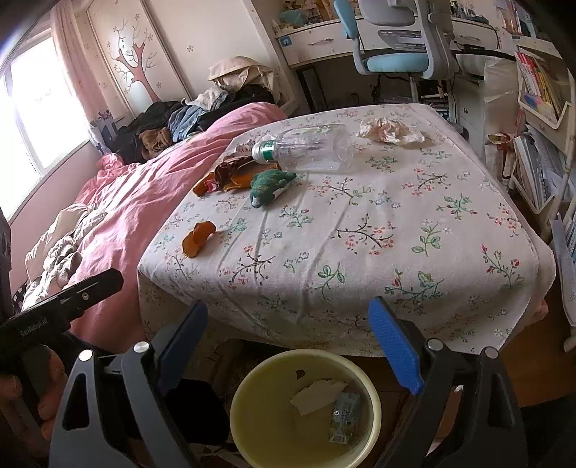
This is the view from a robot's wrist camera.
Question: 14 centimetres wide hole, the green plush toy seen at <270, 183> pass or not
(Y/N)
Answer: Y

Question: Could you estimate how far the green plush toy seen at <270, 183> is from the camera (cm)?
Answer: I'd say 26.6 centimetres.

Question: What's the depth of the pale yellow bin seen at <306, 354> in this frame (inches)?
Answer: Close to 11.4 inches.

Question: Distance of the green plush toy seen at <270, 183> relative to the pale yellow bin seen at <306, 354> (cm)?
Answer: Looks like 24.0 centimetres.

